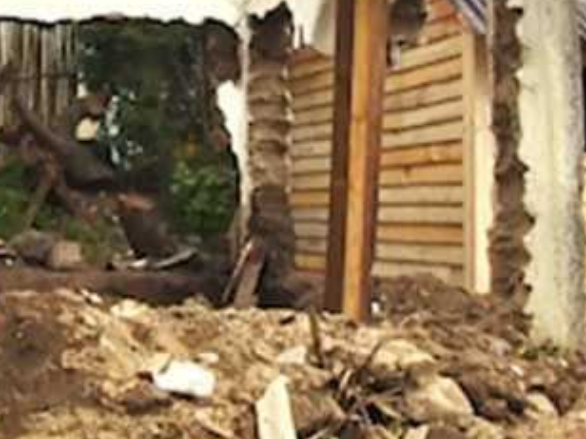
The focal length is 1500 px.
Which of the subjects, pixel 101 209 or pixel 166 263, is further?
pixel 101 209

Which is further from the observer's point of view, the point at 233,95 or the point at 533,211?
the point at 233,95

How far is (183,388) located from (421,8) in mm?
4581

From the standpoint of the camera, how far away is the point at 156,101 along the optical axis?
19667 millimetres

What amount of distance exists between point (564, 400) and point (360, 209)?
1.73 m

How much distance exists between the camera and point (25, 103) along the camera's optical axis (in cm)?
1937

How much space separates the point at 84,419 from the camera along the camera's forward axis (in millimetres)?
6051

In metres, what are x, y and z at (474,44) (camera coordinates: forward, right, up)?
(11.59, 1.41, 1.36)

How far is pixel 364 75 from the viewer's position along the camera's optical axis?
27.2 feet

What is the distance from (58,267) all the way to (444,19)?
3827 millimetres

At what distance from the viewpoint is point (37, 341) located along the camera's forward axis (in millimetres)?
6525

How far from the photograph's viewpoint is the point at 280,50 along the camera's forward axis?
12937 millimetres

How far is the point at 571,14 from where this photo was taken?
839 cm

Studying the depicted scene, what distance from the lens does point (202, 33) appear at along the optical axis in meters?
19.0

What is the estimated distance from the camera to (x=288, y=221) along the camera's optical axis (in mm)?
12416

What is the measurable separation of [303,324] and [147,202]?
9.09 m

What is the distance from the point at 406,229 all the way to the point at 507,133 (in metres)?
4.59

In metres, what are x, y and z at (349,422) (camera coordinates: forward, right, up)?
(6.39, 0.24, -0.87)

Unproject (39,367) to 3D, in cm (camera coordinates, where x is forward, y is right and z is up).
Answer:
(638, -108, -63)

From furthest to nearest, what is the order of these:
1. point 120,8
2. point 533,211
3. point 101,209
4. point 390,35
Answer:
point 101,209, point 120,8, point 390,35, point 533,211

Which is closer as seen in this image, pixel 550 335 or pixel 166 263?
pixel 550 335

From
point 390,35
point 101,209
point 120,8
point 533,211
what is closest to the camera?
point 533,211

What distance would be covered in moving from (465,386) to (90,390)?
5.87 ft
